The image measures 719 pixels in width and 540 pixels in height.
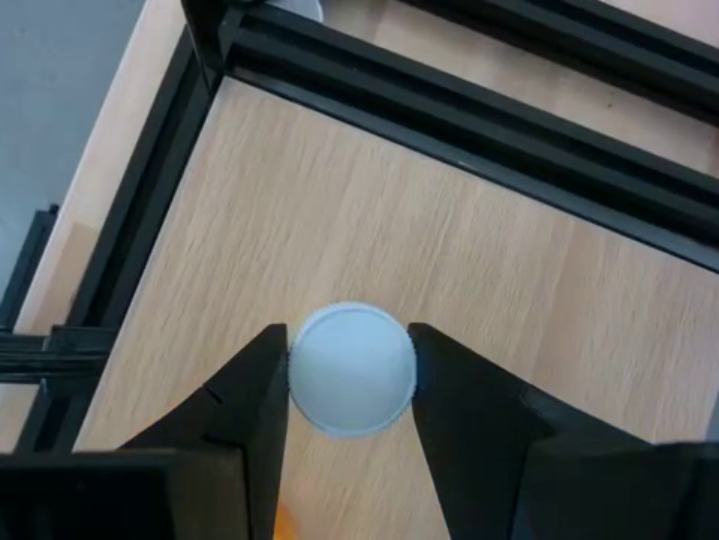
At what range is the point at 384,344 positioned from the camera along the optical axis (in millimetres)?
95

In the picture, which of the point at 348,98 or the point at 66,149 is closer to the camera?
the point at 348,98

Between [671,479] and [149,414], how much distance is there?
0.14 metres

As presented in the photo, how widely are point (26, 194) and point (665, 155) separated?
1.12 meters

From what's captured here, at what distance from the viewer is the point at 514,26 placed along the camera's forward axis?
21.9 centimetres

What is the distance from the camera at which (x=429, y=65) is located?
22.4 centimetres

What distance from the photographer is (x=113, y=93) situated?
19.8 centimetres

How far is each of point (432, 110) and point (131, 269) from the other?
0.14m

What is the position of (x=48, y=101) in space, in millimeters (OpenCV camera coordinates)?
(-671, -364, 986)

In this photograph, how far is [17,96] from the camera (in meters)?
0.98

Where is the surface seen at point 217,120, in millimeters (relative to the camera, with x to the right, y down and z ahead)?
(-47, -49, 156)

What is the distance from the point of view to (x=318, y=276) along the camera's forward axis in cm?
15.9

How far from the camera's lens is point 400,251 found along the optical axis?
0.16 m

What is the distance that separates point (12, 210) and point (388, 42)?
1.05 meters

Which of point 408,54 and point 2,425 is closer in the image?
point 2,425

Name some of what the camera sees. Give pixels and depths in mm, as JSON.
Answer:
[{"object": "white-capped bottle", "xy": [351, 369], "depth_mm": 94}]

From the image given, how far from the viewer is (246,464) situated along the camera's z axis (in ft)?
0.19

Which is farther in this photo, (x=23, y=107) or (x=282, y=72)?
(x=23, y=107)
